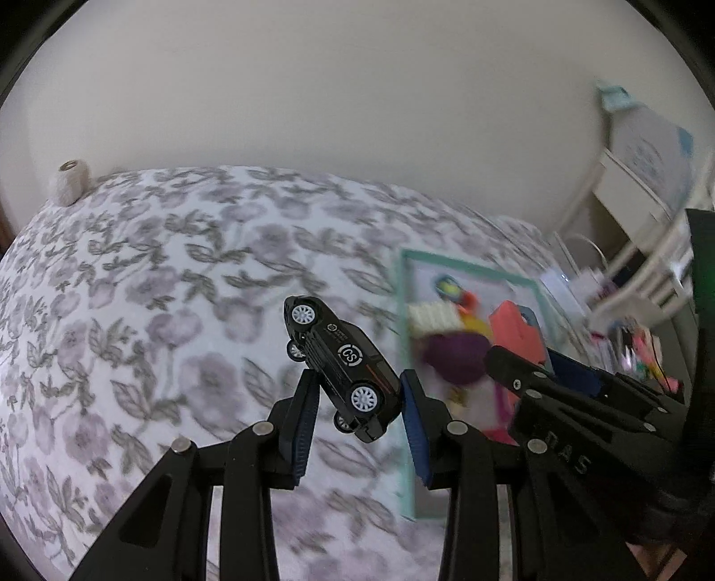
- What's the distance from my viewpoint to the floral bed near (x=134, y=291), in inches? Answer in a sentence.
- It's 10.0 in away.
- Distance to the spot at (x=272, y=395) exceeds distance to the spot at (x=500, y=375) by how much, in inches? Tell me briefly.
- Just about 4.3 in.
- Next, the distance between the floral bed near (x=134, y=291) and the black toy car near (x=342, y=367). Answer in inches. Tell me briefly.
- Estimated: 12.1 in.
